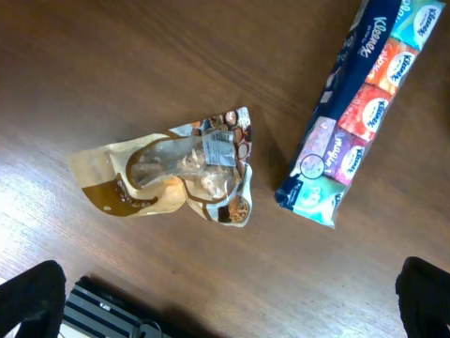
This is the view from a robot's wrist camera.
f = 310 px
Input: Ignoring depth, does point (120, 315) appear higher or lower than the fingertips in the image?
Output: Lower
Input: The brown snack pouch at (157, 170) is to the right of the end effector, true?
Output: No
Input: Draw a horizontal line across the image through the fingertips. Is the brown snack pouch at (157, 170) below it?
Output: No
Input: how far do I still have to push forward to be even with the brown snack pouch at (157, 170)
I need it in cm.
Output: 25.3
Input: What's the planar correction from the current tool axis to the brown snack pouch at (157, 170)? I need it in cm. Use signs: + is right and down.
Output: [-10.4, 8.7]
